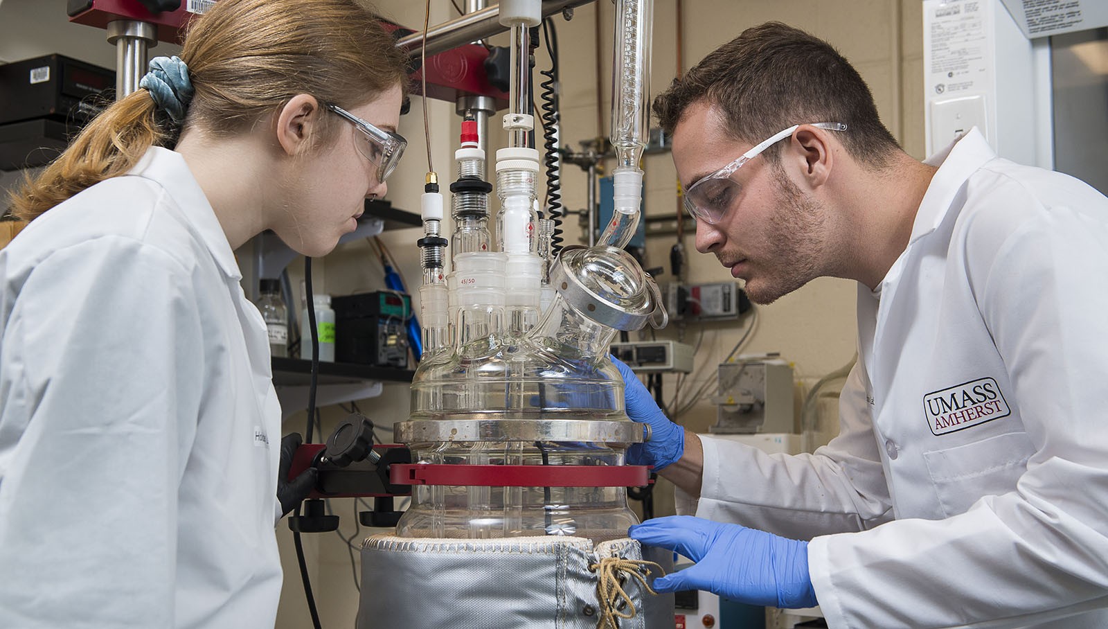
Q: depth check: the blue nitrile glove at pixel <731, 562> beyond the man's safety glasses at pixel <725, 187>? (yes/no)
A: No.
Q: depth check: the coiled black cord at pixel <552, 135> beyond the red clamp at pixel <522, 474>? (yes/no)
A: Yes.
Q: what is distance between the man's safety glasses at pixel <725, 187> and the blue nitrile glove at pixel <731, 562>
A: A string stretched from the man's safety glasses at pixel <725, 187> to the blue nitrile glove at pixel <731, 562> would measure 40.7 cm.
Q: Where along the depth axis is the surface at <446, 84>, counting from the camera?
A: Looking through the camera, the surface at <446, 84> is about 130.9 cm away.
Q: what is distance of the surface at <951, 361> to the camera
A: The range from the camera to the surface at <951, 361> is 115.1 cm.
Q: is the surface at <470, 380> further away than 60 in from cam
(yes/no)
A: No.
